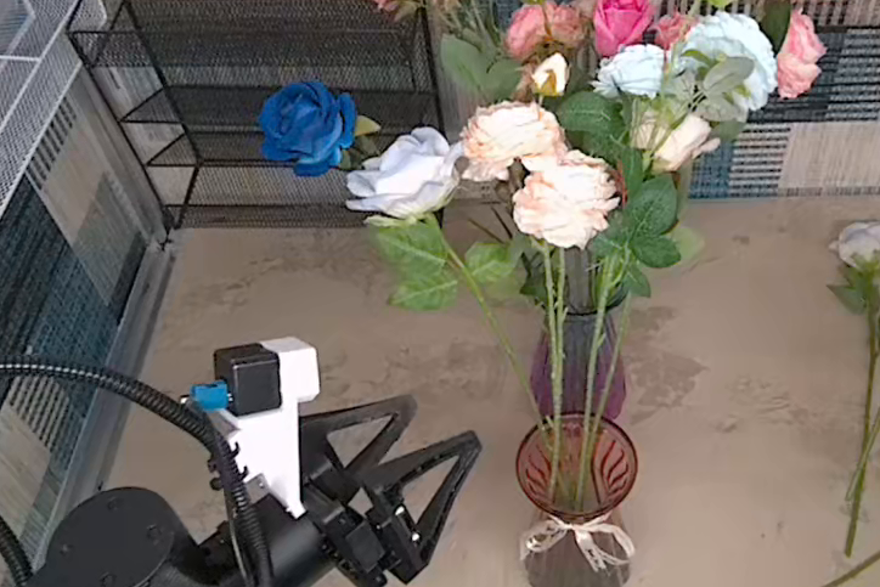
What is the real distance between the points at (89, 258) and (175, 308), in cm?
11.2
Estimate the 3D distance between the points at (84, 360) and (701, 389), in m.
0.724
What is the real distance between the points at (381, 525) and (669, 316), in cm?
67.7
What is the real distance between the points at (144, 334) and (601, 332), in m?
0.674
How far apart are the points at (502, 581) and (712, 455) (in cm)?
26.2
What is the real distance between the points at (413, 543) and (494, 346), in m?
0.578
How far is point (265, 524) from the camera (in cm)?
49.5
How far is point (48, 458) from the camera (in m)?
0.999
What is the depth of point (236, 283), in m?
1.161
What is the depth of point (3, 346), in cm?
92.8
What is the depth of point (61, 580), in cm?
40.7
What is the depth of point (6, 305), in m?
0.935
